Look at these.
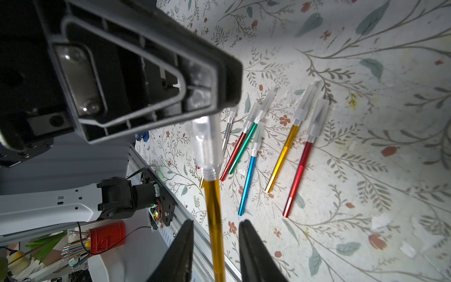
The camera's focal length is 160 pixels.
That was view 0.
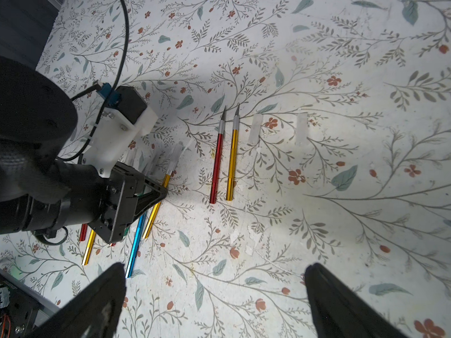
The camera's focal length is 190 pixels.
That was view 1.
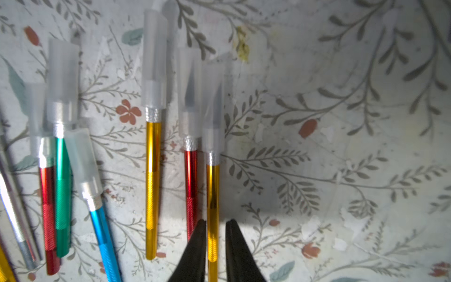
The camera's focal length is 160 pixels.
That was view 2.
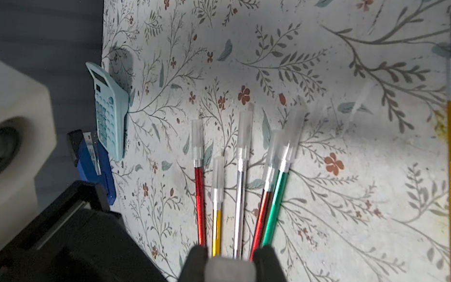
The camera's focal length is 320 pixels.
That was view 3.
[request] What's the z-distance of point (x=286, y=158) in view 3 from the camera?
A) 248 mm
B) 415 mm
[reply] A
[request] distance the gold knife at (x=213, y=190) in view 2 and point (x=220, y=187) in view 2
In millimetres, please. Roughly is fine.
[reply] 7 mm.
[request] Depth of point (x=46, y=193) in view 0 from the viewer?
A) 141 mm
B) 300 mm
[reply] B
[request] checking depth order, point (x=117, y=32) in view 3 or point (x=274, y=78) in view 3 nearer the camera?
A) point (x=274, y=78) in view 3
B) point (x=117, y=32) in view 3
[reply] A
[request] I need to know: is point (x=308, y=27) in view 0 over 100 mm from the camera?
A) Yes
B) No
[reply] A
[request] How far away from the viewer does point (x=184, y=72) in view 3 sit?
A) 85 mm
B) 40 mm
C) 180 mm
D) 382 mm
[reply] D
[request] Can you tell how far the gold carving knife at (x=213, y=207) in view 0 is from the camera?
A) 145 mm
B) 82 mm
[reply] B
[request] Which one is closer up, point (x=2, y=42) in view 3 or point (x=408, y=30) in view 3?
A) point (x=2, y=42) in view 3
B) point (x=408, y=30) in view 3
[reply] B
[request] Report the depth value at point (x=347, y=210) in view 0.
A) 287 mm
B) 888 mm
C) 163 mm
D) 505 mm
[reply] C
